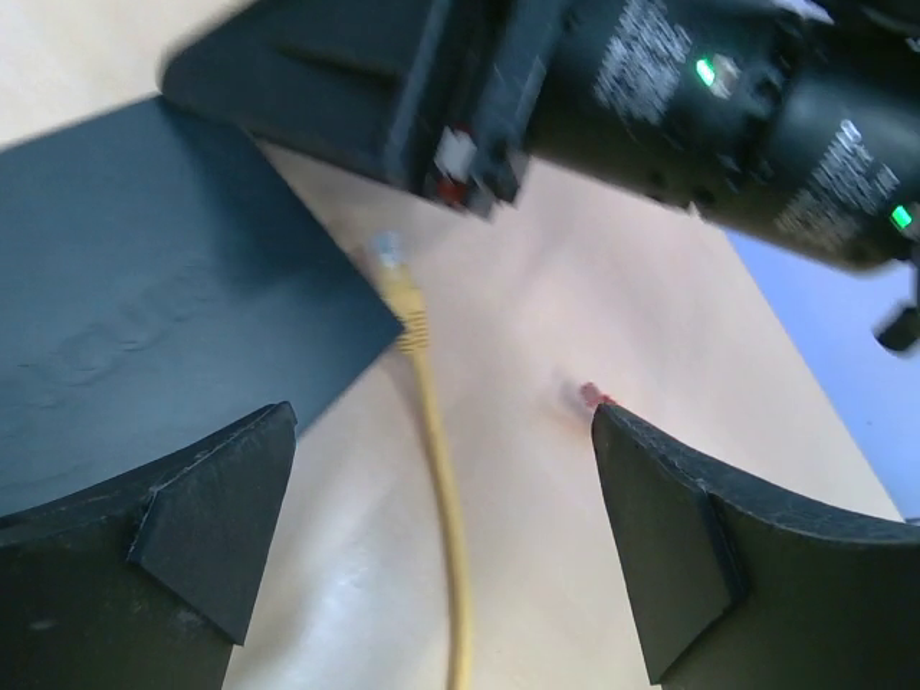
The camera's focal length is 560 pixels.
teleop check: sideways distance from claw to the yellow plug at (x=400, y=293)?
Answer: 0.018 m to the left or so.
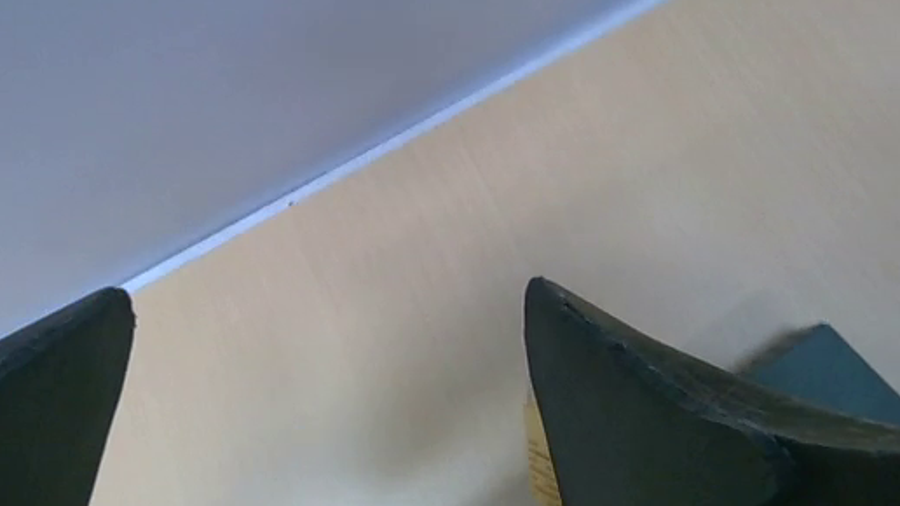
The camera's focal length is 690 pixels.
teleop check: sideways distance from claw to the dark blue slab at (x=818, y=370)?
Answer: 0.127 m to the right or so.
